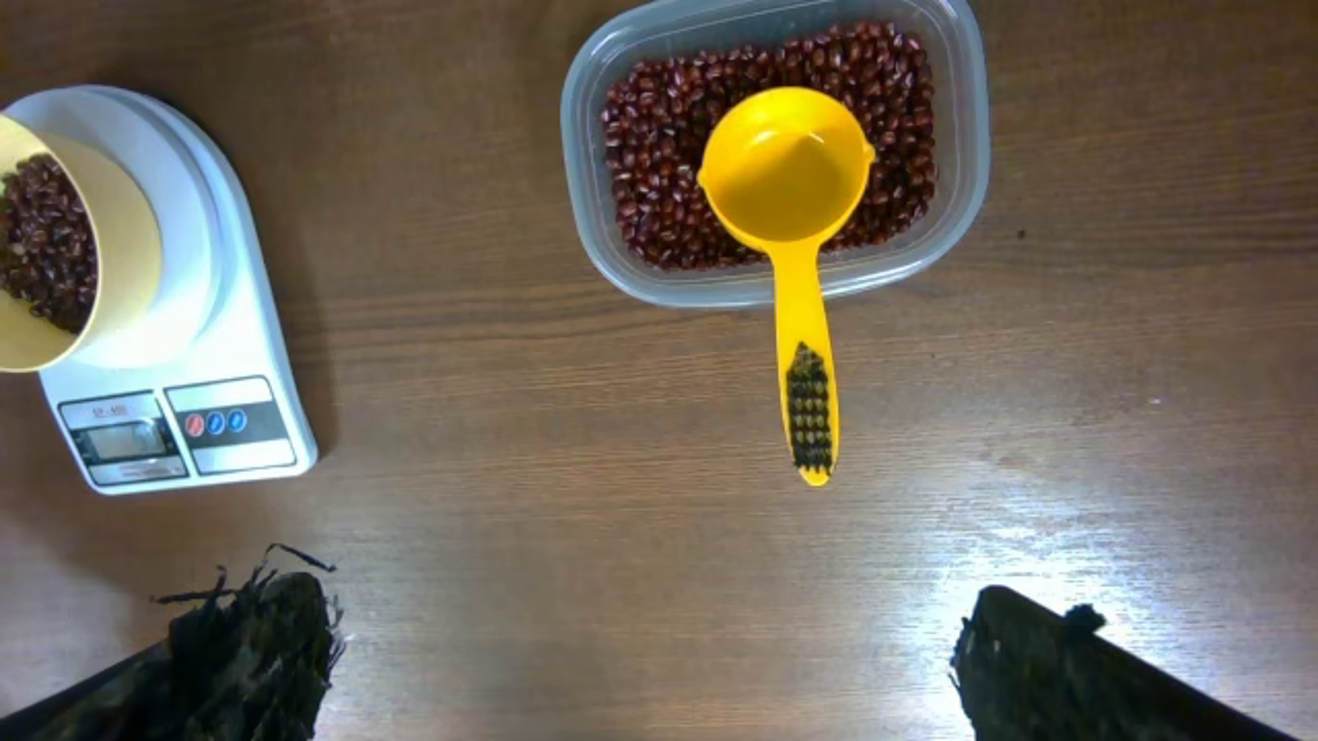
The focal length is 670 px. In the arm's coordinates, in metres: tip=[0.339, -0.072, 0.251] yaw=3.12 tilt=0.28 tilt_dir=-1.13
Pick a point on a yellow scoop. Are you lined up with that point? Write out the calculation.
Yellow scoop: at (789, 153)
Where the gripper would land: (719, 350)
Gap right in the picture ~ 0.028 m
Gap up in the picture ~ 0.092 m
Picture right, in the arm's axes = (cos(yaw), sin(yaw)) = (cos(3.12), sin(3.12)) = (-1.000, 0.022)
Picture up, in the arm's axes = (-sin(yaw), cos(yaw)) = (-0.022, -1.000)
Move = gap right * picture right + gap up * picture up = 0.028 * (-1.000, 0.022) + 0.092 * (-0.022, -1.000) = (-0.030, -0.091) m
New position = tip + move = (0.339, -0.072) + (-0.030, -0.091) = (0.309, -0.163) m
Length of the move = sqrt((-0.030)**2 + (-0.091)**2) = 0.096 m
Lined up (within 0.02 m)? 0.096 >= 0.02, so no
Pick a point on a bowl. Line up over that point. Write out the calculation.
Bowl: at (38, 346)
Where the gripper would land: (719, 350)
Gap right in the picture ~ -0.338 m
Gap up in the picture ~ 0.003 m
Picture right, in the arm's axes = (cos(yaw), sin(yaw)) = (cos(3.12), sin(3.12)) = (-1.000, 0.022)
Picture up, in the arm's axes = (-sin(yaw), cos(yaw)) = (-0.022, -1.000)
Move = gap right * picture right + gap up * picture up = -0.338 * (-1.000, 0.022) + 0.003 * (-0.022, -1.000) = (0.338, -0.010) m
New position = tip + move = (0.339, -0.072) + (0.338, -0.010) = (0.677, -0.082) m
Length of the move = sqrt(0.338**2 + (-0.010)**2) = 0.338 m
Lined up before the move (within 0.02 m)? 0.338 >= 0.02, so no
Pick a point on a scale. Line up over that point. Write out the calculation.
Scale: at (171, 398)
Where the gripper would land: (719, 350)
Gap right in the picture ~ -0.310 m
Gap up in the picture ~ -0.033 m
Picture right, in the arm's axes = (cos(yaw), sin(yaw)) = (cos(3.12), sin(3.12)) = (-1.000, 0.022)
Picture up, in the arm's axes = (-sin(yaw), cos(yaw)) = (-0.022, -1.000)
Move = gap right * picture right + gap up * picture up = -0.310 * (-1.000, 0.022) + (-0.033) * (-0.022, -1.000) = (0.311, 0.026) m
New position = tip + move = (0.339, -0.072) + (0.311, 0.026) = (0.650, -0.046) m
Length of the move = sqrt(0.311**2 + 0.026**2) = 0.312 m
Lined up before the move (within 0.02 m)? 0.312 >= 0.02, so no
